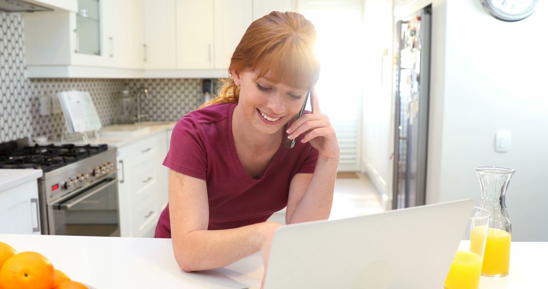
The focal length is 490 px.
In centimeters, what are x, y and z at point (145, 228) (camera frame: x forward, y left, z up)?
(377, 99, -65)

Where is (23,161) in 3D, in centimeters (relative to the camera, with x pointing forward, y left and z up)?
(244, 125, -9)

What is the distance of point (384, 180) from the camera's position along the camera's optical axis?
495 centimetres

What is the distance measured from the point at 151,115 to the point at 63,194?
248 cm

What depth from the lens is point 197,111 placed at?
4.18ft

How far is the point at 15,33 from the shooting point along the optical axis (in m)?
3.02

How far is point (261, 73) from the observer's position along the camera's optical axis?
3.48 ft

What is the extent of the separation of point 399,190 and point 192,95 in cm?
222

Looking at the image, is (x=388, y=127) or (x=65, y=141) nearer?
(x=65, y=141)

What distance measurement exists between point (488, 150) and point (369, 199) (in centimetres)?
269

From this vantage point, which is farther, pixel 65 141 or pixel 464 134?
pixel 65 141

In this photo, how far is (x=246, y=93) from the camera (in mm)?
1125

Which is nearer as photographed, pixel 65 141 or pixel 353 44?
pixel 65 141

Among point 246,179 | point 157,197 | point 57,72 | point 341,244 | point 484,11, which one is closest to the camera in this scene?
point 341,244

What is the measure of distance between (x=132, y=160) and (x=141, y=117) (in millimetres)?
1394

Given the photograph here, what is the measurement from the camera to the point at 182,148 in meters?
1.15

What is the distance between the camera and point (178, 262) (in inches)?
40.8

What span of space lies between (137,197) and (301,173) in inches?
99.7

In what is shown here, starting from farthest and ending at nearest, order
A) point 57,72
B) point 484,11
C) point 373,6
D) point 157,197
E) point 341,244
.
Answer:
point 373,6
point 157,197
point 57,72
point 484,11
point 341,244

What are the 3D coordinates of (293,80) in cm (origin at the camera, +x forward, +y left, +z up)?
(105, -4, 14)

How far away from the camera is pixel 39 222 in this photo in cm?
230

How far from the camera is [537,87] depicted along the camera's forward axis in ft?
8.49

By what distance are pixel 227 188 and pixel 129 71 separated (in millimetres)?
3230
